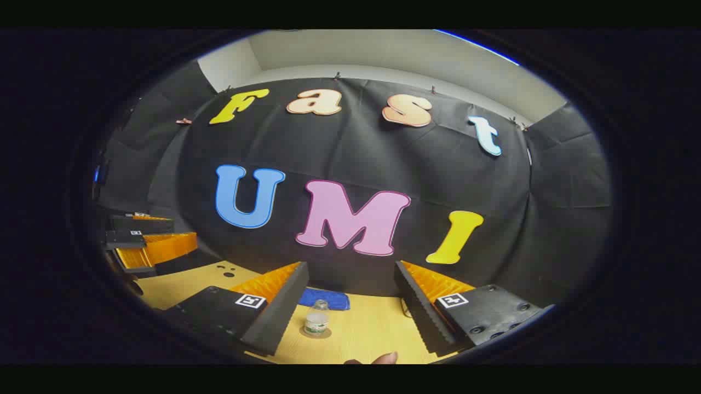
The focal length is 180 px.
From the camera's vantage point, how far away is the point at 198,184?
63.1 cm

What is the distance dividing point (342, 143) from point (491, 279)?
1.15 metres

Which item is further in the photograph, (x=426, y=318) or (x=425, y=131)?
(x=425, y=131)

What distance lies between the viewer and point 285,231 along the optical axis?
72.1 centimetres

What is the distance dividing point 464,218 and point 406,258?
336 millimetres

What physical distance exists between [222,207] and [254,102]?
677mm

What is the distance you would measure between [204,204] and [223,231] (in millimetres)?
180

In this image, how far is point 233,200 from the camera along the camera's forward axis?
0.71m

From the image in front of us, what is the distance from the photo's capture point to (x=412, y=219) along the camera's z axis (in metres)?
0.69

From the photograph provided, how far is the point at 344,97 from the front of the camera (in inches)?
30.03

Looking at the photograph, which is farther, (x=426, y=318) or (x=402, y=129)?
(x=402, y=129)

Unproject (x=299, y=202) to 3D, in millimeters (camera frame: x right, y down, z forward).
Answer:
(-188, -53, 710)

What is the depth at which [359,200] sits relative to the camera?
27.15 inches

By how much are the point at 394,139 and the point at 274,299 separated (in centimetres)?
79.4

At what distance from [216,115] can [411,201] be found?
1192 mm

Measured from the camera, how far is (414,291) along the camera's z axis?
9.6 centimetres

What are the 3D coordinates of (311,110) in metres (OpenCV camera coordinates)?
(-0.174, -0.591, 0.759)

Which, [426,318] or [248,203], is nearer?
[426,318]

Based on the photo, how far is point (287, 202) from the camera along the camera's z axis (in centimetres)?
71.1

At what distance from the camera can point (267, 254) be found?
72.9 cm

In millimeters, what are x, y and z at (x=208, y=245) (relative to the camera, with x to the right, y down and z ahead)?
(-683, 176, 686)
